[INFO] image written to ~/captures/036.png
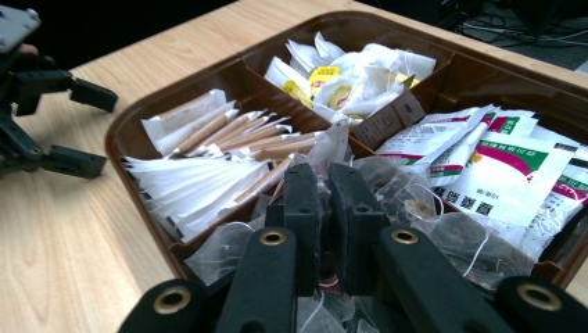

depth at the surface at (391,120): 22.8cm
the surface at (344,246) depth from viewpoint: 7.9cm
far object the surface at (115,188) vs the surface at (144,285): The surface at (115,188)
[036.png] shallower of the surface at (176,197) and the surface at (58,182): The surface at (176,197)
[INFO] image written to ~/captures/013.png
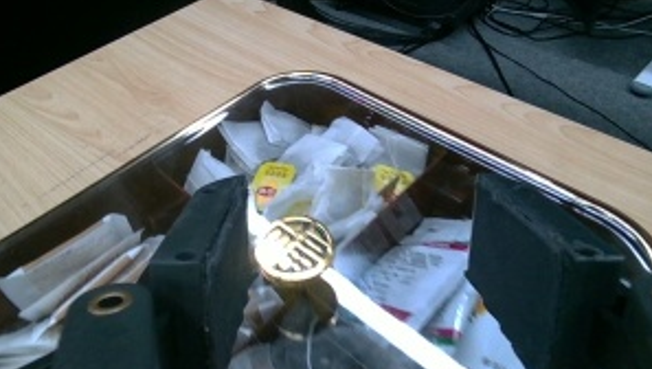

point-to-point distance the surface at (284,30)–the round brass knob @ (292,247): 34.5cm
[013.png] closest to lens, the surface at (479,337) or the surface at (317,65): The surface at (479,337)
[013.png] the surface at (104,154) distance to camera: 36.6cm
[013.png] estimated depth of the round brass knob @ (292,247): 19.8cm
